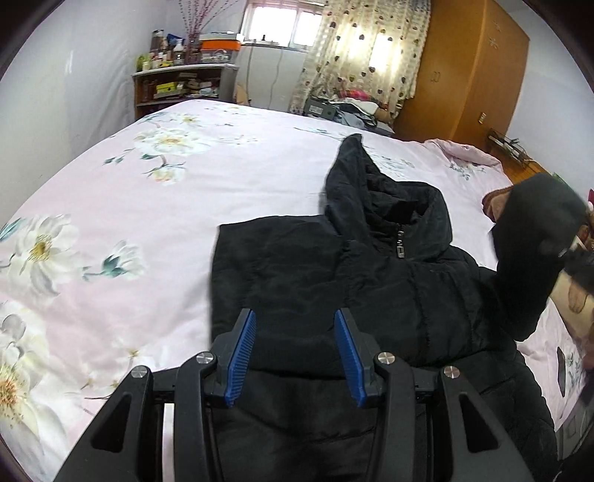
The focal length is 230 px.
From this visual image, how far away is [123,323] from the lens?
0.177m

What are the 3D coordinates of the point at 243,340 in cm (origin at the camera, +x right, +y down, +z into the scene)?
(-2.0, 3.4, 8.5)

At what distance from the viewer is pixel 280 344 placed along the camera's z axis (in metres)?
0.177

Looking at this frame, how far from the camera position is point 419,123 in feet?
4.466

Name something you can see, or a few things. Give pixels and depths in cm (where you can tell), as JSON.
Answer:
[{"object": "orange-brown wardrobe", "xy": [472, 71]}, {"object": "cluttered wooden shelf", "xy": [178, 85], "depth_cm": 113.6}, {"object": "patterned curtain", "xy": [364, 56]}, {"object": "black quilted hooded jacket", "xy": [371, 274], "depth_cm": 23.8}]

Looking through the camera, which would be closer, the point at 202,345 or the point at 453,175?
the point at 202,345

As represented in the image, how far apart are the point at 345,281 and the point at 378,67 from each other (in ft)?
6.756

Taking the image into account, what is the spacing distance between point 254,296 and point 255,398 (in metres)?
0.091

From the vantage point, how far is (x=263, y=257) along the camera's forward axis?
23.3cm

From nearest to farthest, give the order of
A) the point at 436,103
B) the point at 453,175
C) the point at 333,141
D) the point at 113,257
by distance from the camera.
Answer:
the point at 113,257, the point at 333,141, the point at 453,175, the point at 436,103

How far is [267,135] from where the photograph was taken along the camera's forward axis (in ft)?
2.055

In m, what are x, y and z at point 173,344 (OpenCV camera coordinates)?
(-0.113, 0.086, 0.184)

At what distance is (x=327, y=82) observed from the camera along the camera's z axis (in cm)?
145.7

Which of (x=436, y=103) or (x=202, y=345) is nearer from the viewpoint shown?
(x=202, y=345)

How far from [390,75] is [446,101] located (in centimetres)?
59.1

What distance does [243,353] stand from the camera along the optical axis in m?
0.081

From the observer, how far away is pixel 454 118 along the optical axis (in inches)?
39.09

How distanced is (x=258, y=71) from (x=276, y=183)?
1699 mm
